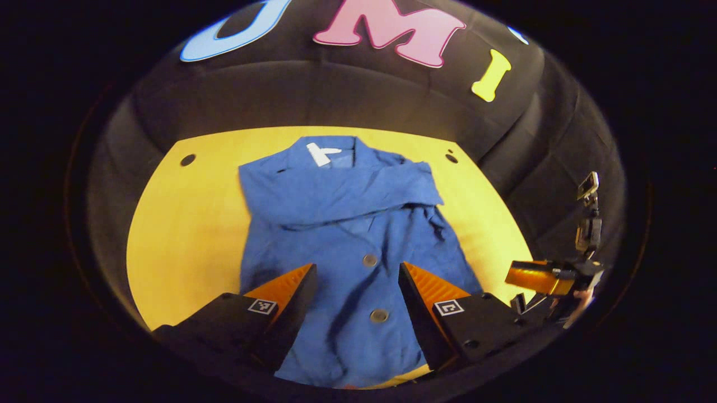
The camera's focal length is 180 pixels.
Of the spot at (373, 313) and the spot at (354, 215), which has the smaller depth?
The spot at (373, 313).

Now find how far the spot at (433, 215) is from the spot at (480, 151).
0.624 m.

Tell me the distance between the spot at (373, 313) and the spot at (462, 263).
0.167 m.

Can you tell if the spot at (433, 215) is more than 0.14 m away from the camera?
Yes.

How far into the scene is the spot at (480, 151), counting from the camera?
0.636 m.

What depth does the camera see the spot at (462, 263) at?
0.237 m.

